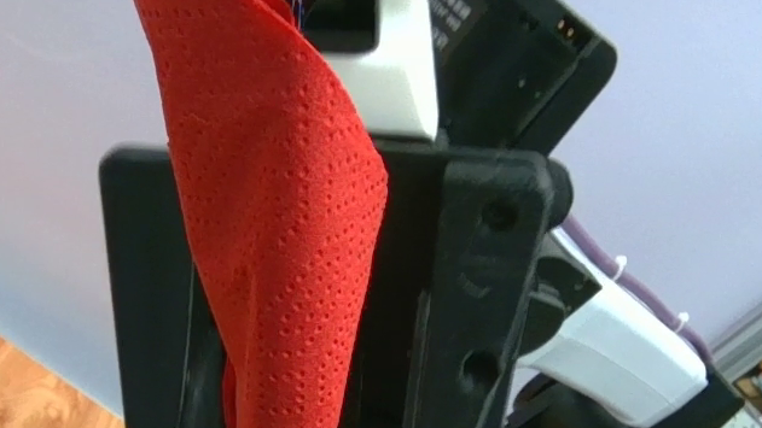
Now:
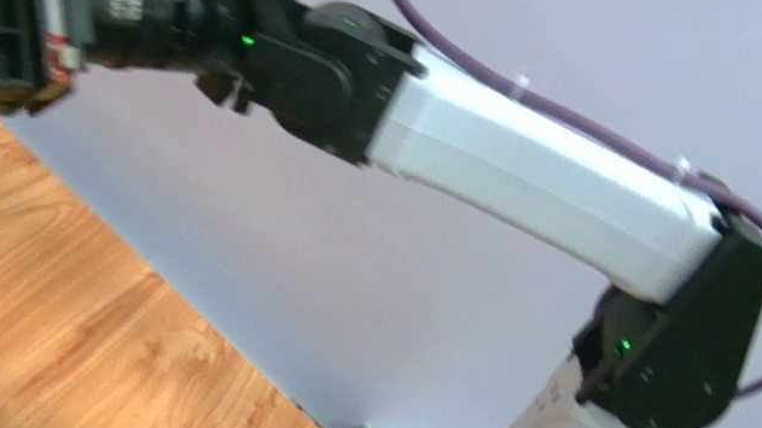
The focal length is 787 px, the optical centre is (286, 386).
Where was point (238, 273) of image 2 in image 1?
[83, 321]
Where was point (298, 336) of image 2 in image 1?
hidden
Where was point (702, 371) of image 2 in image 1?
moved
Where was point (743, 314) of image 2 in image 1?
moved
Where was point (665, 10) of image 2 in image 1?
hidden
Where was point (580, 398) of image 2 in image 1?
moved
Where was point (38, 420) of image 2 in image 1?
out of view
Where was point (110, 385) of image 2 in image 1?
out of view
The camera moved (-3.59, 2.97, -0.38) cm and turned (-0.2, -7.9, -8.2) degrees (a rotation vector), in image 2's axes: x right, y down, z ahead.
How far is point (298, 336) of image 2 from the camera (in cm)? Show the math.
Match in image 1: hidden, so can't triangulate
Depth by eye ≈ 87.9 cm
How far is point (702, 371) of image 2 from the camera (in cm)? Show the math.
Match in image 1: it moved, so can't triangulate
Depth by eye ≈ 41.6 cm
